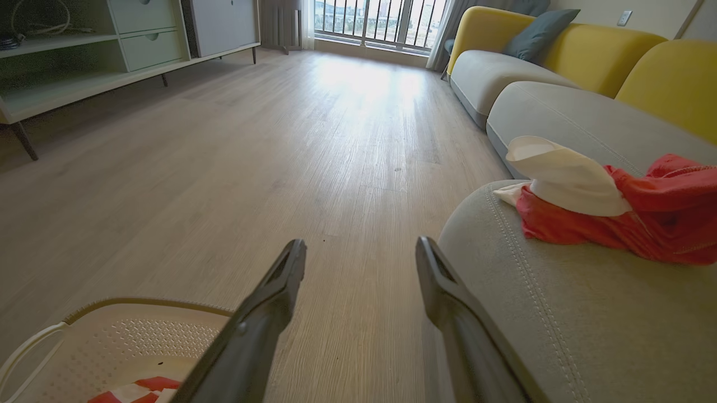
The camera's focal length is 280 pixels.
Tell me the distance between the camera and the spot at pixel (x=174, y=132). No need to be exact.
1.2 meters.
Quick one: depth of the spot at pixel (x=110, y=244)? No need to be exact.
0.7 meters.
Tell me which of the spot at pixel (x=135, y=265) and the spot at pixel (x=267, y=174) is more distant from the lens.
The spot at pixel (x=267, y=174).
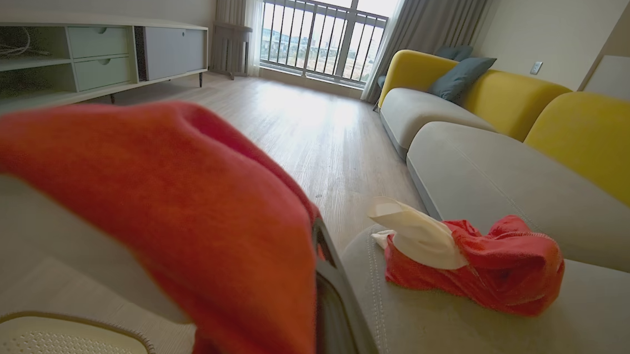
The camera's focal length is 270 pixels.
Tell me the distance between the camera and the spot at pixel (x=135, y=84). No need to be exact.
1.6 meters.
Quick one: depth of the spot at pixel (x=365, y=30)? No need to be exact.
3.6 meters.
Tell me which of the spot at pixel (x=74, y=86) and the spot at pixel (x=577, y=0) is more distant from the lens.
The spot at pixel (x=577, y=0).
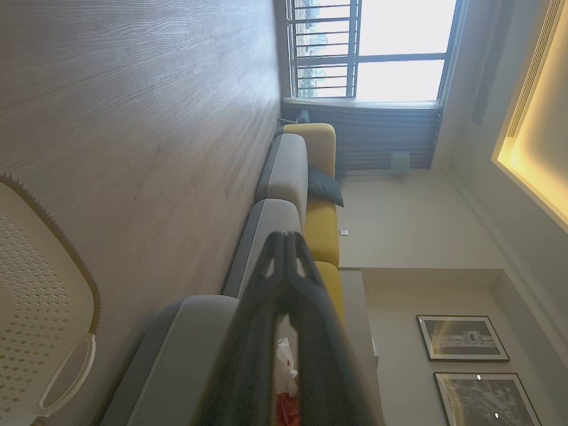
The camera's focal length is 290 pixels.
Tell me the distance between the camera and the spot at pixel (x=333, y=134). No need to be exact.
3.0 meters.
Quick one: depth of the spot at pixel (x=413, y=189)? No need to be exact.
3.8 meters.
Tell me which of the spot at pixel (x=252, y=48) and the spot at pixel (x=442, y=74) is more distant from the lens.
The spot at pixel (x=442, y=74).
